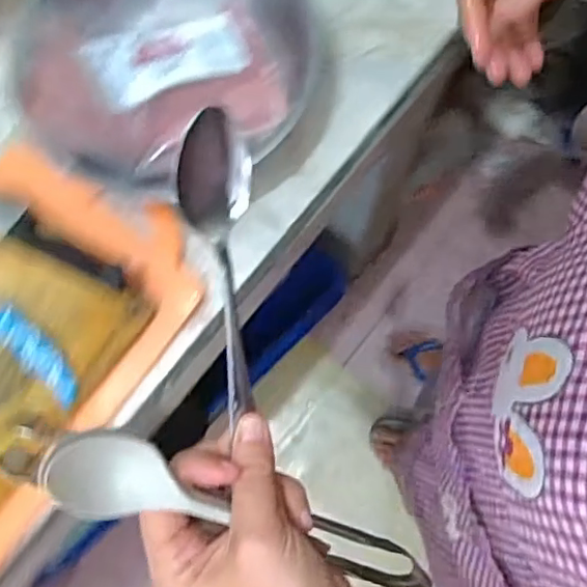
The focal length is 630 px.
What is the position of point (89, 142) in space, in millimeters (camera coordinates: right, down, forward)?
(-170, -126, 511)

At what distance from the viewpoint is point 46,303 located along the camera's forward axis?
528mm

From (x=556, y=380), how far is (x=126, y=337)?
383mm

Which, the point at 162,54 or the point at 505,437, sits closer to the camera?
the point at 505,437

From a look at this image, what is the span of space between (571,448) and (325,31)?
0.479 meters

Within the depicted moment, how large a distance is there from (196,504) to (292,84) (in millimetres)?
403

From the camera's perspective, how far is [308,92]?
570 millimetres

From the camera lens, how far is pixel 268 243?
1.866ft

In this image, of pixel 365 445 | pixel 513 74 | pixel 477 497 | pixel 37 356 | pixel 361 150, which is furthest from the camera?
pixel 365 445

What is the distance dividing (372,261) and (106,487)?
112.6 cm

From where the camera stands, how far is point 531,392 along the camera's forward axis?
0.254 meters

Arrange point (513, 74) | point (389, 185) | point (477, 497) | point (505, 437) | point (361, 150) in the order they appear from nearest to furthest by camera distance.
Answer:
point (505, 437)
point (513, 74)
point (477, 497)
point (361, 150)
point (389, 185)

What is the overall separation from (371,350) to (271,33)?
894mm

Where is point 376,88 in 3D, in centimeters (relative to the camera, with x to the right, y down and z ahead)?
(8.0, -19.5, 57.9)

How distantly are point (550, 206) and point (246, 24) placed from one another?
1.010 meters

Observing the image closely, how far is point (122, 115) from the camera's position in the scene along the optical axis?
52.2cm

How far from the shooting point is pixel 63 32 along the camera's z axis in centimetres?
51.6

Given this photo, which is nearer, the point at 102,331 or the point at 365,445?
the point at 102,331

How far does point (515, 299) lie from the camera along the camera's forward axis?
476 mm

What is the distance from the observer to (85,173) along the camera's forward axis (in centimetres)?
51.1

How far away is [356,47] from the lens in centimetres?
58.6

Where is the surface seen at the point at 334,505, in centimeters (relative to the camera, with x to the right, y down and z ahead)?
(7.8, 40.1, 124.7)

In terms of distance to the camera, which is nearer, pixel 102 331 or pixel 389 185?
pixel 102 331
